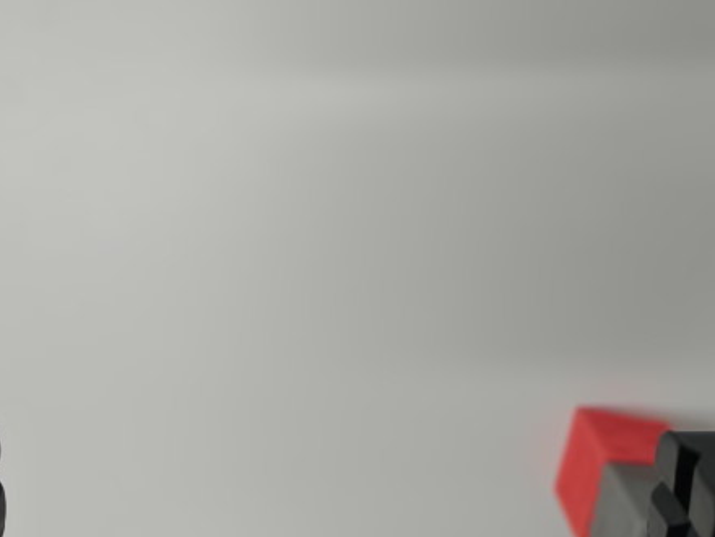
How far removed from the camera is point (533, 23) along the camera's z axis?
42.4 cm

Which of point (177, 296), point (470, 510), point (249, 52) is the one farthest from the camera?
point (470, 510)

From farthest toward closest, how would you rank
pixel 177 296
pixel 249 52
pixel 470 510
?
pixel 470 510
pixel 177 296
pixel 249 52

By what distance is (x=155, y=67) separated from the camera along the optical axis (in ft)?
1.415

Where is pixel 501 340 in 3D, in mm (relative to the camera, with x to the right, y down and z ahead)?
(81, 41, 469)

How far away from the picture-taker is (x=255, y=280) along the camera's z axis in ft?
1.511

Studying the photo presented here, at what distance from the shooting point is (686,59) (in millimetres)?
428

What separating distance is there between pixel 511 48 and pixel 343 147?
10.2 cm

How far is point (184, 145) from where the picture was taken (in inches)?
17.38

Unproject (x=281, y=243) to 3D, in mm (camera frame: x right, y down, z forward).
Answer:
(-42, -14, 455)

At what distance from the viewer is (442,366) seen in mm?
473

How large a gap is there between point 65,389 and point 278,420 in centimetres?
12.4

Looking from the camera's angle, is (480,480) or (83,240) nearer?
(83,240)

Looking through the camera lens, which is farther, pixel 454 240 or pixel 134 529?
pixel 134 529

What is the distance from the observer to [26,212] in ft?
1.483

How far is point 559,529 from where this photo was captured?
49.9cm

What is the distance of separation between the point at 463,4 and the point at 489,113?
2.28 inches

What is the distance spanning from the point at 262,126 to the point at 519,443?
23.4 centimetres

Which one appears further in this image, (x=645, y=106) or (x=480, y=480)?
(x=480, y=480)

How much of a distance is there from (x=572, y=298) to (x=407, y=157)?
122mm

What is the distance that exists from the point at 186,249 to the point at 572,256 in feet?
0.702

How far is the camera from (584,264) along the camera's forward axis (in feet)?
1.499

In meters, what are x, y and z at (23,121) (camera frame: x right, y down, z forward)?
(-0.180, -0.079, 0.439)
